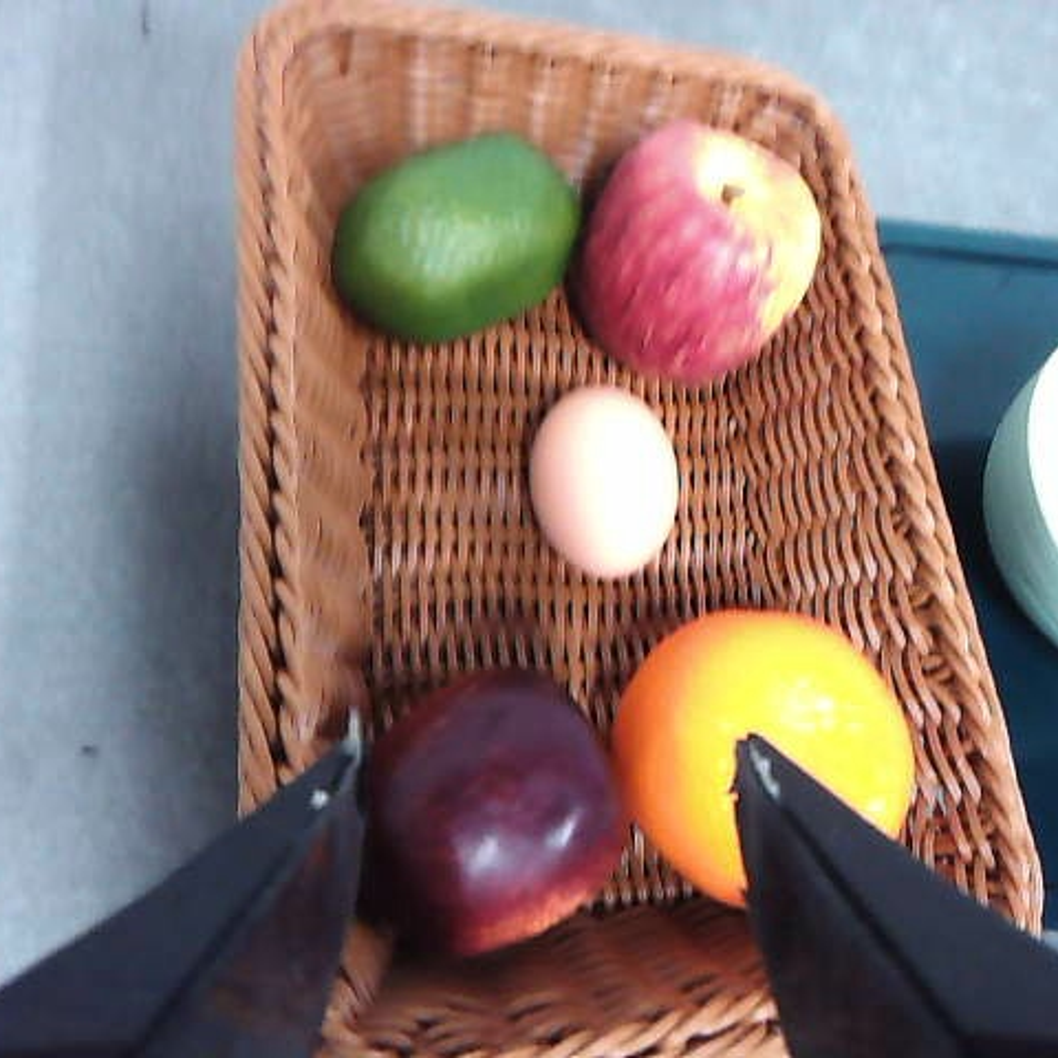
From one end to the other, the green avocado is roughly 7.6 centimetres.
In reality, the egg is 4.3 centimetres wide.
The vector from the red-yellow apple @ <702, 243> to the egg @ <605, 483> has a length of 7.4 centimetres.
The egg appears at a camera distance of 28.4 centimetres.
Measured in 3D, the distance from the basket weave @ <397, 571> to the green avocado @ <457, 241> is 9.6 centimetres.
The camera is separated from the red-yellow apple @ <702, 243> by 28.5 centimetres.
